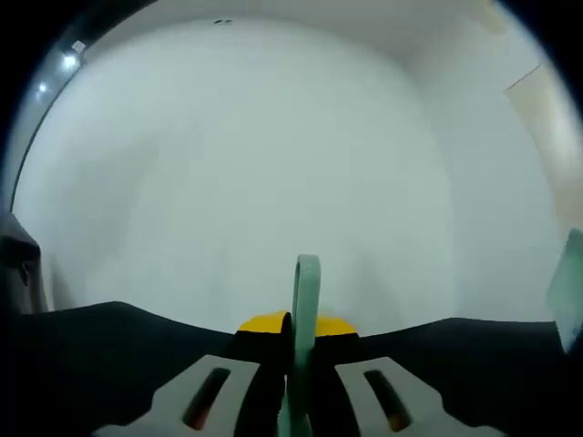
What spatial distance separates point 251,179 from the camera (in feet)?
1.619

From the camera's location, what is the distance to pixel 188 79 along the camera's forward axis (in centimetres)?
51.0

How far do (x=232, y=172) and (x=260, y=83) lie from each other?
1.307 ft

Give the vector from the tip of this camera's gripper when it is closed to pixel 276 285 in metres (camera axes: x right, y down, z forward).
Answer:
(-0.049, 0.098, 0.331)

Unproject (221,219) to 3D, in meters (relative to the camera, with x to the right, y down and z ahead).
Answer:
(-0.189, -0.013, 0.457)

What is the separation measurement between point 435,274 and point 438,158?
552 millimetres

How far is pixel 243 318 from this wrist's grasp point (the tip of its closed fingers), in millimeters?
369

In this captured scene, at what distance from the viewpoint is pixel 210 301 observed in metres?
0.411

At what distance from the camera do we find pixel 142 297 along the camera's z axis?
363 mm

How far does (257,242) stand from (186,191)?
239 millimetres

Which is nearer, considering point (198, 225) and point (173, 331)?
point (173, 331)

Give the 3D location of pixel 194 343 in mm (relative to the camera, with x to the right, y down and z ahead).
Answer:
(-214, 246, 302)

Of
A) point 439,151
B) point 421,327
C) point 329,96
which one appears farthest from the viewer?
point 439,151

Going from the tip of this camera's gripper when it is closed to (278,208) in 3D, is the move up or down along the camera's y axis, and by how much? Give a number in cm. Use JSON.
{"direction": "up", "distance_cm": 9.4}

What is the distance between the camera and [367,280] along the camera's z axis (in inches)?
20.12

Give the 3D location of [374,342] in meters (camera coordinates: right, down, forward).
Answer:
(0.208, 0.316, 0.416)

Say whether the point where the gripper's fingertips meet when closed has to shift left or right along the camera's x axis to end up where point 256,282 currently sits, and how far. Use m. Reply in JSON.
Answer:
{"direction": "left", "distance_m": 0.097}

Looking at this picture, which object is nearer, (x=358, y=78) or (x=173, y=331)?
(x=173, y=331)

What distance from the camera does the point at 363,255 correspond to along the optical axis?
1.717 feet

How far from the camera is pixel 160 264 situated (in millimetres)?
398

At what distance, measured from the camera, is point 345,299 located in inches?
19.15

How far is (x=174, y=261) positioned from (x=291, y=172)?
1.300ft

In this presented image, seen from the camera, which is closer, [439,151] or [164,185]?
[164,185]

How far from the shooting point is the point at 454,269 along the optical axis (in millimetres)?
610

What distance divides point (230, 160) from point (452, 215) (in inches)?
35.81

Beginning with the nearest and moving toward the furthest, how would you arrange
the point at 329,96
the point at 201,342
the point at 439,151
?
the point at 201,342
the point at 329,96
the point at 439,151

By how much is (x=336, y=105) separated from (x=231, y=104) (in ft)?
1.255
